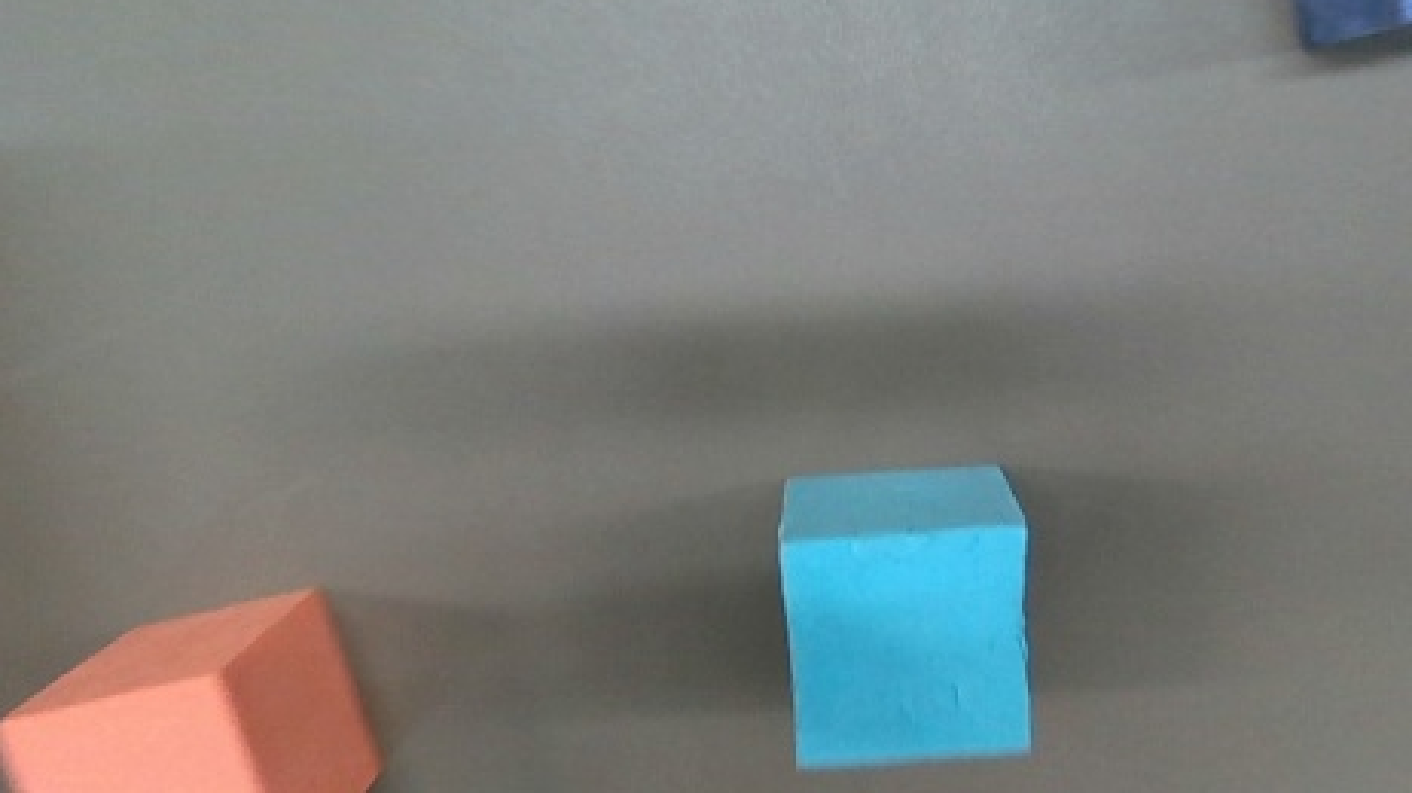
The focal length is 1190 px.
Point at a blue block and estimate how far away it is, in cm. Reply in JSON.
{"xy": [898, 559], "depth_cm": 28.2}
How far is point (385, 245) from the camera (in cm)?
32.3
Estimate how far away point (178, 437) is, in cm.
33.5
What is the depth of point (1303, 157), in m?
0.32
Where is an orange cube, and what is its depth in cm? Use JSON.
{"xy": [193, 764], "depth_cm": 29.4}
